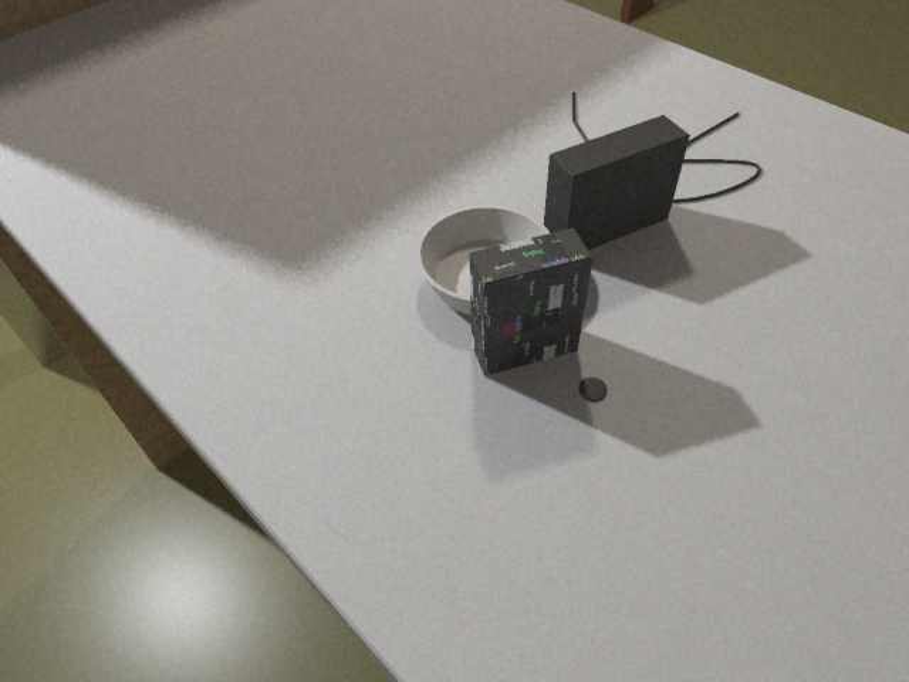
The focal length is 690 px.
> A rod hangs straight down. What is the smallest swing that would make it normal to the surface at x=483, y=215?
67°.
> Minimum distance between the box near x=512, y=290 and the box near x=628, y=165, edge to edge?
6.8 centimetres.
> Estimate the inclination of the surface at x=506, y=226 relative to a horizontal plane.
68°.
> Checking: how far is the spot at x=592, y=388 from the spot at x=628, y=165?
17.6 centimetres.
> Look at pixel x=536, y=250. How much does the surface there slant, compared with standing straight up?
90°.
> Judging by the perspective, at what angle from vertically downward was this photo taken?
40°.
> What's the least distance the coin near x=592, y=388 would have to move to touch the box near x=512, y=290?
2.5 centimetres.
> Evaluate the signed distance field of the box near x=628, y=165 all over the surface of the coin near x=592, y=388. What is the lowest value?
12.2 centimetres.
